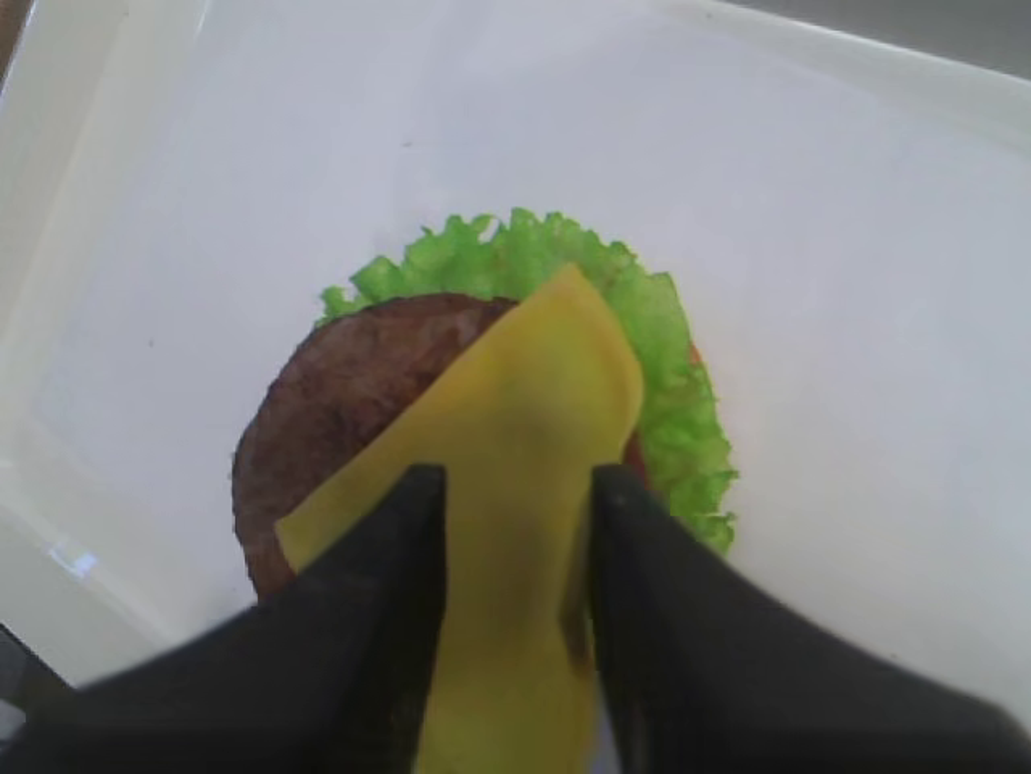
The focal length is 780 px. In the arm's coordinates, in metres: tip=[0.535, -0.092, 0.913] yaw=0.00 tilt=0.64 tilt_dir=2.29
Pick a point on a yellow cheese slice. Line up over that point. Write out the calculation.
Yellow cheese slice: at (535, 407)
Where the gripper would land: (563, 513)
Gap right in the image ~ -0.008 m
Gap up in the image ~ 0.019 m
Image right, in the arm's axes = (cos(yaw), sin(yaw)) = (cos(0.00), sin(0.00)) = (1.000, 0.000)
Image up, in the arm's axes = (-sin(yaw), cos(yaw)) = (0.000, 1.000)
Move = gap right * image right + gap up * image up = -0.008 * (1.000, 0.000) + 0.019 * (0.000, 1.000) = (-0.008, 0.019) m
New position = tip + move = (0.535, -0.092) + (-0.008, 0.019) = (0.527, -0.073) m
Distance to move = sqrt((-0.008)**2 + 0.019**2) = 0.021 m
Lined up to begin with (within 0.02 m)? 0.021 >= 0.02, so no
